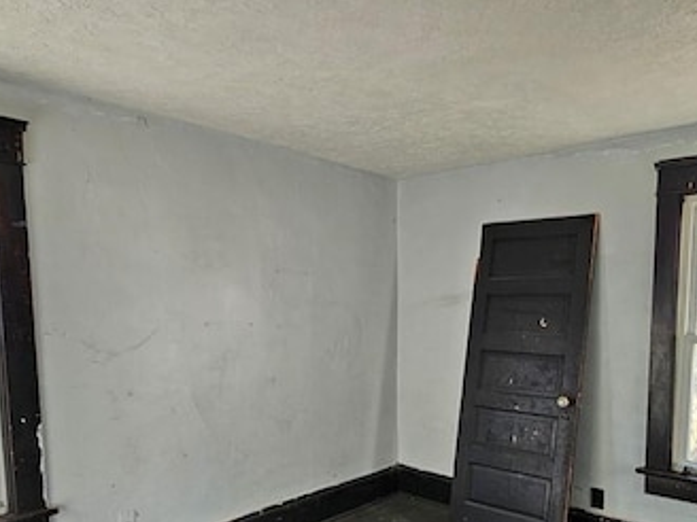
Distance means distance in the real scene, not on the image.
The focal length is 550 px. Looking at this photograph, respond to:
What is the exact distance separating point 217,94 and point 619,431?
2.71 metres

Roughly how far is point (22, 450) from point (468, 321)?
2564mm

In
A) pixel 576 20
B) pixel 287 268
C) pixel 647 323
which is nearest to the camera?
pixel 576 20

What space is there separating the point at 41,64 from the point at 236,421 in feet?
6.21

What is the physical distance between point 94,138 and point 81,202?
299 millimetres

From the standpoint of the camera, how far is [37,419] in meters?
2.51

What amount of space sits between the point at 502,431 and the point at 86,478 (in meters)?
2.25

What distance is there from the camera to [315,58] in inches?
86.8

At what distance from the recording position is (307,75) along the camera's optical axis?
237cm

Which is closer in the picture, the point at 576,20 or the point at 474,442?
the point at 576,20

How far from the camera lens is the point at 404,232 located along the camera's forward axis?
4.16m

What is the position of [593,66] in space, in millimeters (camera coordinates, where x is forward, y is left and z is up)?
(2126, -938, 718)

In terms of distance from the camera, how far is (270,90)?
256 cm

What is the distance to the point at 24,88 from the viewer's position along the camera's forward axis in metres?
2.67

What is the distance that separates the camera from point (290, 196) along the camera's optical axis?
356 centimetres

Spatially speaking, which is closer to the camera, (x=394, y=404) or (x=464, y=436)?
(x=464, y=436)

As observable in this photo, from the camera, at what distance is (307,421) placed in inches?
139

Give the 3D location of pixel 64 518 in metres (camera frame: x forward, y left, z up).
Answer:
(2.53, 1.27, -1.19)

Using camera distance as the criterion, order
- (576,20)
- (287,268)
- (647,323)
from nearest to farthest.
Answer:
(576,20) < (647,323) < (287,268)

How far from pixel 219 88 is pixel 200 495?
206 cm

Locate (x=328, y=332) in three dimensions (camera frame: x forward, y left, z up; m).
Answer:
(3.72, 0.12, -0.50)

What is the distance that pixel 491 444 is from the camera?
128 inches
